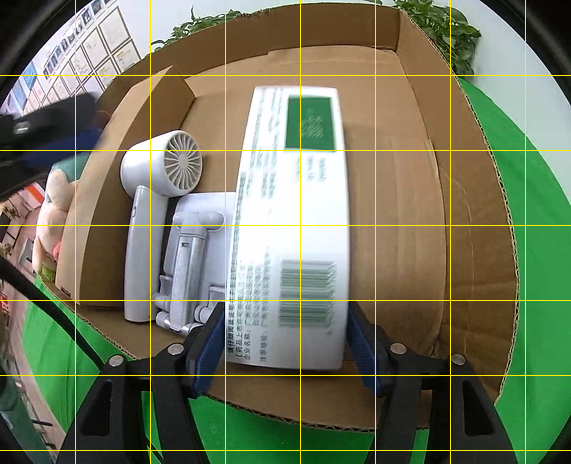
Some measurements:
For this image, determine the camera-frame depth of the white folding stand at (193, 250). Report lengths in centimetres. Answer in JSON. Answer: {"estimate_cm": 12.4}
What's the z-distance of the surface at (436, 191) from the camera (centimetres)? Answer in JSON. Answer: {"estimate_cm": 12.9}
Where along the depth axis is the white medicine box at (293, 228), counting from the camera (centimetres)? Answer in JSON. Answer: {"estimate_cm": 11.1}
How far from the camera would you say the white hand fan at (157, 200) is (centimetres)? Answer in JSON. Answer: {"estimate_cm": 13.6}
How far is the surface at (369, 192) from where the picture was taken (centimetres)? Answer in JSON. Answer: {"estimate_cm": 14.1}
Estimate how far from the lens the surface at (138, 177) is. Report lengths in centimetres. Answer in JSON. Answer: {"estimate_cm": 12.4}
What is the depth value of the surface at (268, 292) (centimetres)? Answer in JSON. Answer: {"estimate_cm": 10.5}
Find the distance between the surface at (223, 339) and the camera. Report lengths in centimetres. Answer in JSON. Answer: {"estimate_cm": 9.7}
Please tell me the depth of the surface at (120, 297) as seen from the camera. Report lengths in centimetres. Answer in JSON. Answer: {"estimate_cm": 13.6}
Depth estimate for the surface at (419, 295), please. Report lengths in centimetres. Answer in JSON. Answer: {"estimate_cm": 11.8}
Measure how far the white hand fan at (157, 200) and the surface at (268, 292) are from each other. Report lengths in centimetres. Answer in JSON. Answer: {"estimate_cm": 10.5}
